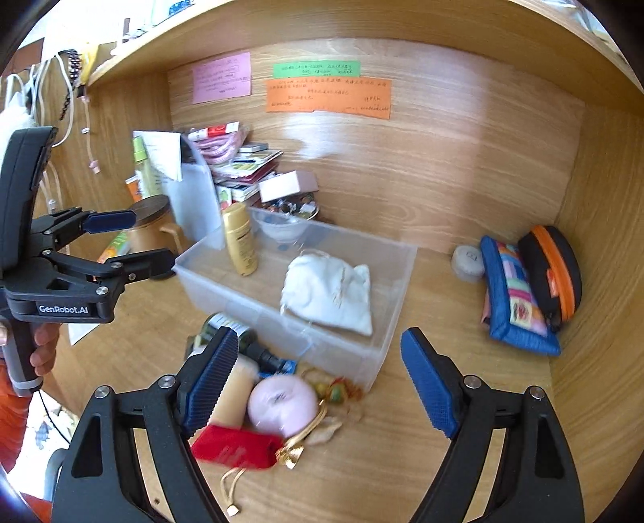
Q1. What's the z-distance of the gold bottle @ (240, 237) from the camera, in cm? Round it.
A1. It's 32 centimetres away.

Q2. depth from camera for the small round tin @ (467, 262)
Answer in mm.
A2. It's 340 millimetres away.

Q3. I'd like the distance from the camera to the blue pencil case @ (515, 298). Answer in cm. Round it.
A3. Around 23 centimetres.

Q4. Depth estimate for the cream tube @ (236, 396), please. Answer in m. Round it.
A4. I'd say 0.18 metres.

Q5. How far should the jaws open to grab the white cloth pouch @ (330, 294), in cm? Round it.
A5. Looks like 10 centimetres.

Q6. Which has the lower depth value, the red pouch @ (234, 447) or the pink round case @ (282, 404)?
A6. The red pouch is the nearer one.

